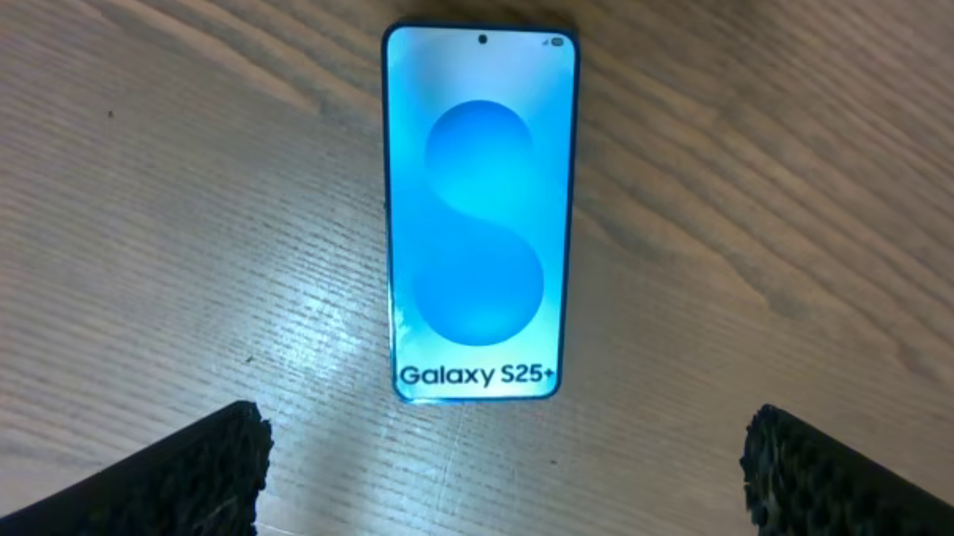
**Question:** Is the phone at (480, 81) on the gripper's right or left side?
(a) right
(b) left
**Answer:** b

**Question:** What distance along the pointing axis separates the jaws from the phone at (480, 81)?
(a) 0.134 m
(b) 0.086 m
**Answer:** a

